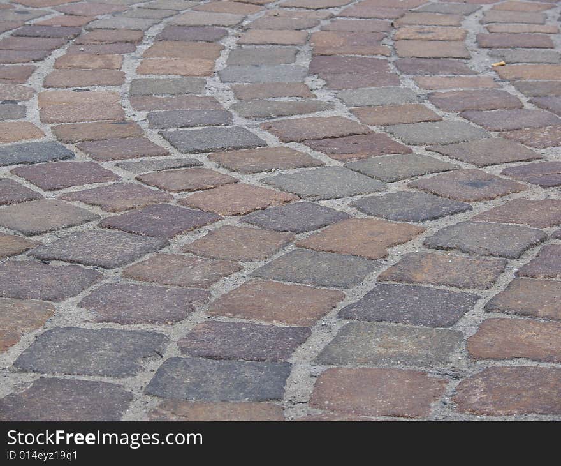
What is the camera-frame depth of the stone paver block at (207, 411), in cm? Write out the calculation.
Edges: (150, 410), (283, 410)
Physical size across the view ≈ 27.7 cm
Apparent size = 283 - 150 = 133 px
Focal length ≈ 1640 px
Distance from the camera = focal length * physical size / apparent size = 1640 * 27.7 / 133 = 341.6 cm
